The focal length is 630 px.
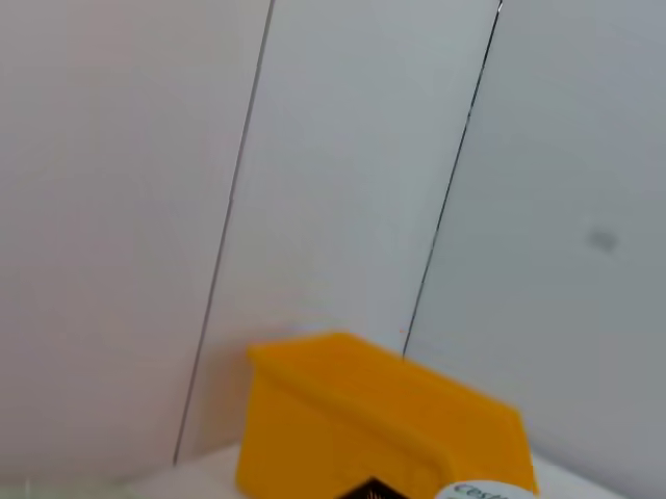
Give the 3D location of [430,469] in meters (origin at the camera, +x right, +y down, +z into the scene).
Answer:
(0.069, 0.144, 0.422)

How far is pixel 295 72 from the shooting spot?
54.0cm

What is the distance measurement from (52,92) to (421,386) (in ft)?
1.228

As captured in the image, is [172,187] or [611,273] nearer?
[172,187]

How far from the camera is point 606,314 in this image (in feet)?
2.476

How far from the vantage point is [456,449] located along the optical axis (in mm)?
545

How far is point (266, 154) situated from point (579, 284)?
1.449ft

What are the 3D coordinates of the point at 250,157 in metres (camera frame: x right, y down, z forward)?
(-0.063, -0.079, 0.525)

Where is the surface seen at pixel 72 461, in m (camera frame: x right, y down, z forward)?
(-0.183, 0.151, 0.463)

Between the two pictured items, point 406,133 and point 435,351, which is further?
point 435,351

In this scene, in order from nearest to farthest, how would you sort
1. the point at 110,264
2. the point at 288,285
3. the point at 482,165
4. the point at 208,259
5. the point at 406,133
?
the point at 110,264
the point at 208,259
the point at 288,285
the point at 406,133
the point at 482,165

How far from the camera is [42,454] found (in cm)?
44.0

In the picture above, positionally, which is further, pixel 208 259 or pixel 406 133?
pixel 406 133

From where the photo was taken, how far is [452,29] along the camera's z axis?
2.441ft

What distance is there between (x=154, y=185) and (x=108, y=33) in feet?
0.351

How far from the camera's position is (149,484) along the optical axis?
51.5 centimetres

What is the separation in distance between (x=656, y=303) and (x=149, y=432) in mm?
563

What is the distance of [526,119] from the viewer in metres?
0.806

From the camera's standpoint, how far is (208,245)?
51.6 cm

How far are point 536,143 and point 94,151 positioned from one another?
57.1 centimetres

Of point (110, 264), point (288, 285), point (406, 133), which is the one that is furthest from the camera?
point (406, 133)

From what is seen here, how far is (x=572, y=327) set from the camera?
77.6cm

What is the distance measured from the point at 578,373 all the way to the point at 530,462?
292mm
